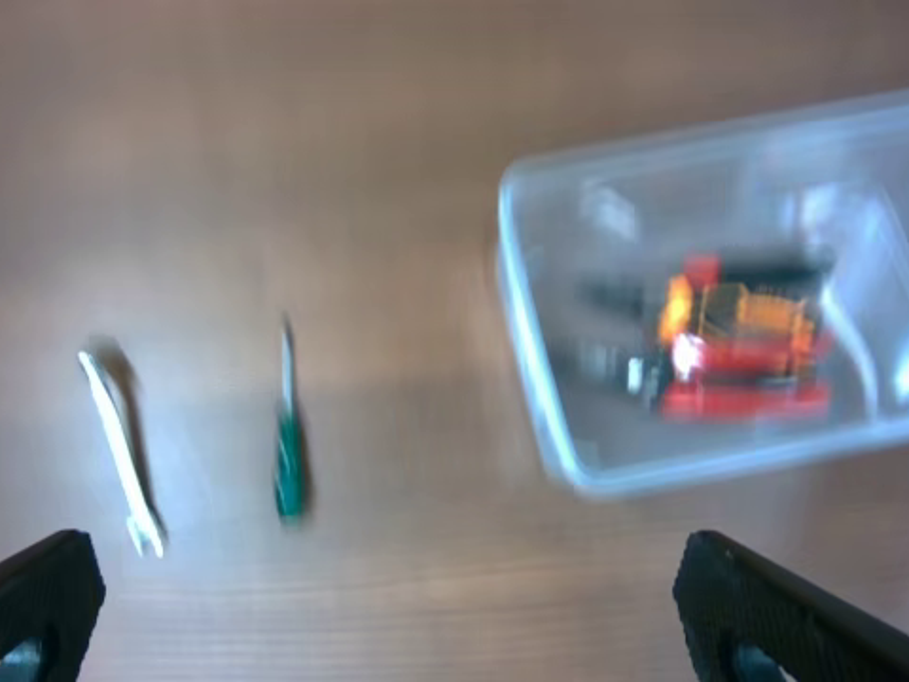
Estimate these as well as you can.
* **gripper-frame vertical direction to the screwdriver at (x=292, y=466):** Down.
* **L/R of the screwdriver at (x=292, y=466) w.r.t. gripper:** Left.
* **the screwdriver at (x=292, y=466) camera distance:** 40.3 centimetres.
